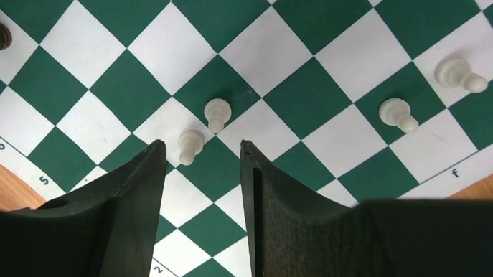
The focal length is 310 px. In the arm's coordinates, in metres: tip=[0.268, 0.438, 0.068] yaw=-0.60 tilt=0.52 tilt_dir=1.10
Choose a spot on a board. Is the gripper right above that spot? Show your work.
Board: at (298, 26)
Where the gripper would land: (206, 128)
Gap right in the picture ≈ 0.048 m
Gap up in the picture ≈ 0.054 m
Picture right, in the arm's axes = (cos(yaw), sin(yaw)) = (cos(-0.60), sin(-0.60)) = (0.825, -0.565)
Picture up, in the arm's axes = (-sin(yaw), cos(yaw)) = (0.565, 0.825)
Move = gap right · picture right + gap up · picture up = 0.048 · (0.825, -0.565) + 0.054 · (0.565, 0.825) = (0.070, 0.017) m
New position = tip + move = (0.268, 0.438) + (0.070, 0.017) = (0.338, 0.455) m
Distance to move = √(0.070² + 0.017²) = 0.072 m
Lined up (within 0.02 m)? 0.072 ≥ 0.02, so no
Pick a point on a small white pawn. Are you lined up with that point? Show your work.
Small white pawn: at (395, 111)
Where the gripper would land: (206, 128)
Gap right in the picture ≈ 0.104 m
Gap up in the picture ≈ 0.009 m
Picture right, in the arm's axes = (cos(yaw), sin(yaw)) = (cos(-0.60), sin(-0.60)) = (0.825, -0.565)
Picture up, in the arm's axes = (-sin(yaw), cos(yaw)) = (0.565, 0.825)
Move = gap right · picture right + gap up · picture up = 0.104 · (0.825, -0.565) + 0.009 · (0.565, 0.825) = (0.091, -0.051) m
New position = tip + move = (0.268, 0.438) + (0.091, -0.051) = (0.359, 0.387) m
Distance to move = √(0.091² + (-0.051)²) = 0.104 m
Lined up (within 0.02 m)? 0.104 ≥ 0.02, so no
